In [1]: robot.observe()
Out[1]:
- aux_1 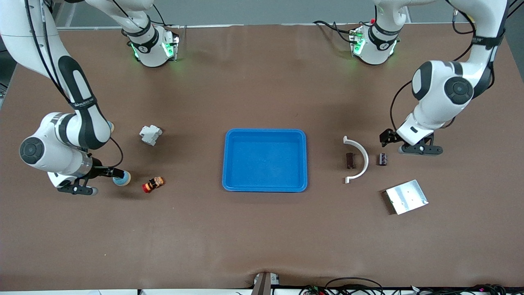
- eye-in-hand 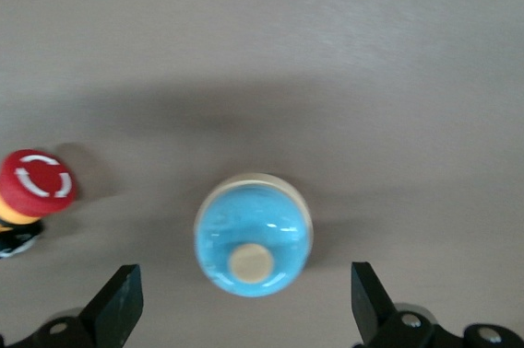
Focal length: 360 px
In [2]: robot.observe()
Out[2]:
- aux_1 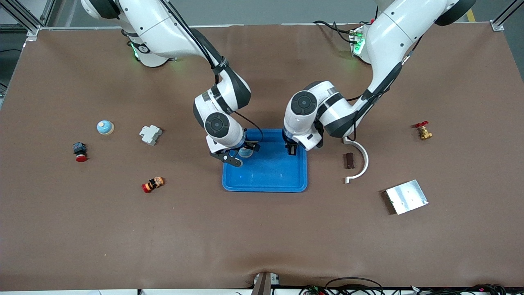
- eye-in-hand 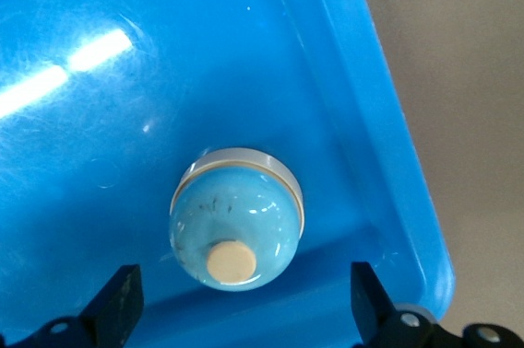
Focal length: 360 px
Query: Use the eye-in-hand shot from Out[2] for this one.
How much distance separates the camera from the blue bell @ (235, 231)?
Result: Around 5.5 in
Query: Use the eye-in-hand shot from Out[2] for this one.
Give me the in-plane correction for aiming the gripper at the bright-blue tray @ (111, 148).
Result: 2.5 in to the left and 2.2 in up
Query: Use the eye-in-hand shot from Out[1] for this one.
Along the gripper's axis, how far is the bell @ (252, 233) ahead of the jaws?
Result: Around 0.4 in
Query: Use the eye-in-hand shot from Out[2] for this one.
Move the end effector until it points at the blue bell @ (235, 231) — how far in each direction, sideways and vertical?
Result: 0.1 in to the left and 1.1 in up
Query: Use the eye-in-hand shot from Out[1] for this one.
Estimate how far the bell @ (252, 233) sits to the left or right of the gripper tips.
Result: 0.1 in to the right
